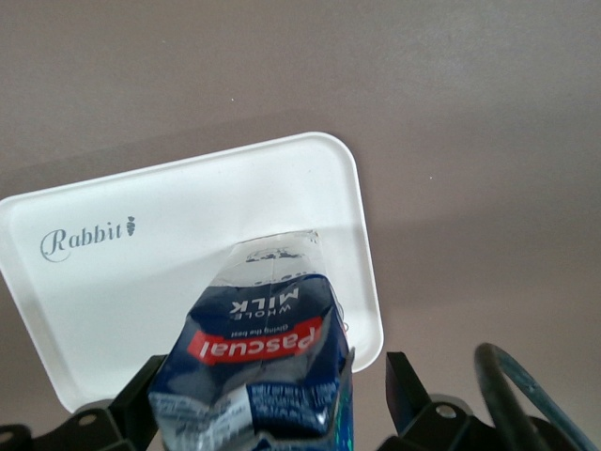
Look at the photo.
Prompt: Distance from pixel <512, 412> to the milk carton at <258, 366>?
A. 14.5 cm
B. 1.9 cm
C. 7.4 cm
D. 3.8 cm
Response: C. 7.4 cm

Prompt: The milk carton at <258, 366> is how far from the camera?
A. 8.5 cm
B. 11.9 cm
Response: B. 11.9 cm

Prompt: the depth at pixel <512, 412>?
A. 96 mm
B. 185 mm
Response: A. 96 mm

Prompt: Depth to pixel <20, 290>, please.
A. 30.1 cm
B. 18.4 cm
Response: A. 30.1 cm

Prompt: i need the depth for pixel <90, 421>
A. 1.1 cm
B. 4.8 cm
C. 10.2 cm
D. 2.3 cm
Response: C. 10.2 cm

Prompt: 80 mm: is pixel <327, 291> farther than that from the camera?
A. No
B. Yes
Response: B. Yes

